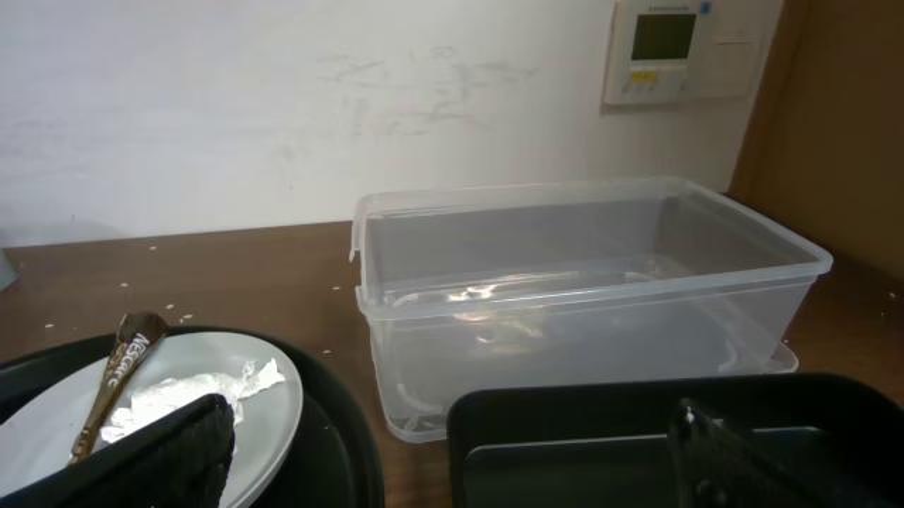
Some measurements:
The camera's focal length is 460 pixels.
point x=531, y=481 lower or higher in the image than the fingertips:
lower
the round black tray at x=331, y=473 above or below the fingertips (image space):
below
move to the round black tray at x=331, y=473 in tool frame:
0.072 m left, then 0.169 m down, then 0.127 m forward
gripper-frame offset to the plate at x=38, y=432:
0.271 m left, then 0.162 m down, then 0.150 m forward
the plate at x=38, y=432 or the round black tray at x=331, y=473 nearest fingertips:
round black tray
